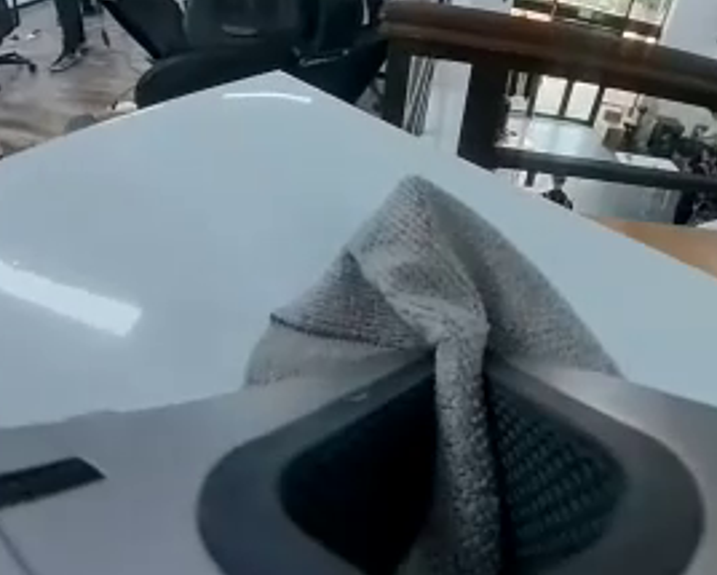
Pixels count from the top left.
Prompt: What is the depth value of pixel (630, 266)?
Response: 6.4 inches

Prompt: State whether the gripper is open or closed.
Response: Closed on the cloth

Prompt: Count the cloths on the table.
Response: There is one cloth.

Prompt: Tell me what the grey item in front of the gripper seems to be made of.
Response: Woven or knitted fabric

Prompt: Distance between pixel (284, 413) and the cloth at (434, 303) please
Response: 1.9 inches

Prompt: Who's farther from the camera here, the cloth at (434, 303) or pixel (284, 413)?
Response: The cloth at (434, 303)

